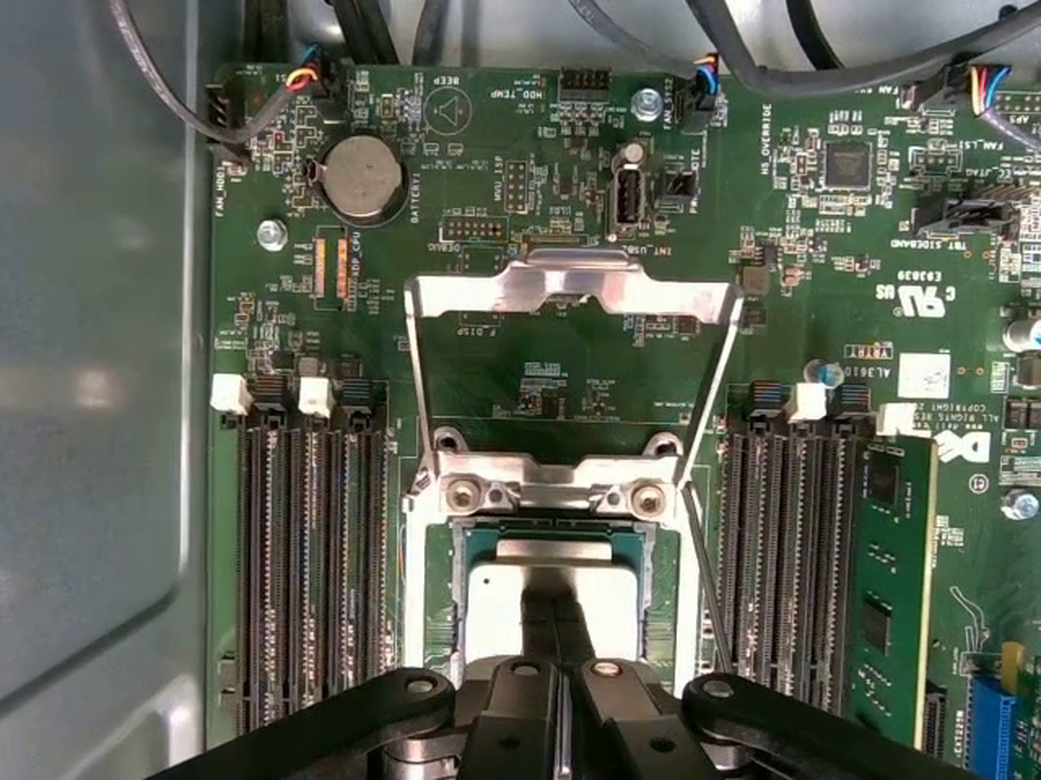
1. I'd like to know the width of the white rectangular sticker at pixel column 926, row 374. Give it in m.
0.014 meters
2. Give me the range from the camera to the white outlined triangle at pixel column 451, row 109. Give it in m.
0.166 meters
